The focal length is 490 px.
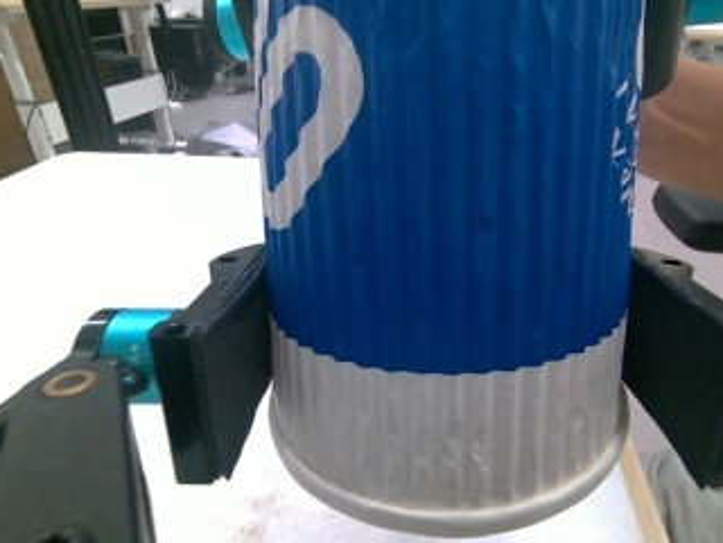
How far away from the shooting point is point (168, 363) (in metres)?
0.069

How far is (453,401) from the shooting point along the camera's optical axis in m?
0.066

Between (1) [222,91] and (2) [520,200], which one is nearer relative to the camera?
(2) [520,200]

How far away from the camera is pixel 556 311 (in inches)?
2.52

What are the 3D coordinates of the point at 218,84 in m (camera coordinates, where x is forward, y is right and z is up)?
(3.954, -1.123, 1.474)

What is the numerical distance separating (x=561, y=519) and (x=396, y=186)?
0.179 metres

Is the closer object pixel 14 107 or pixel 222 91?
pixel 14 107

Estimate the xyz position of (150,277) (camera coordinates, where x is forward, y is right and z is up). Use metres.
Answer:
(0.347, -0.144, -0.004)

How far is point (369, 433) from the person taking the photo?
70mm

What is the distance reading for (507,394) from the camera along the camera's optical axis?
0.065 m

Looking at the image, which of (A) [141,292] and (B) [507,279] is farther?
(A) [141,292]

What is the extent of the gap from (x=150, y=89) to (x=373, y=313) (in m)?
2.748

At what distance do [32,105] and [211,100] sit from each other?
1.888m

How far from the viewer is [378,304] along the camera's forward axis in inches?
2.55

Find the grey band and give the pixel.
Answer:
[450,435]

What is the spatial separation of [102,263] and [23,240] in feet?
0.286

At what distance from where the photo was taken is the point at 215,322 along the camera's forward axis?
0.071m

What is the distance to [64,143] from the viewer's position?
6.744 ft
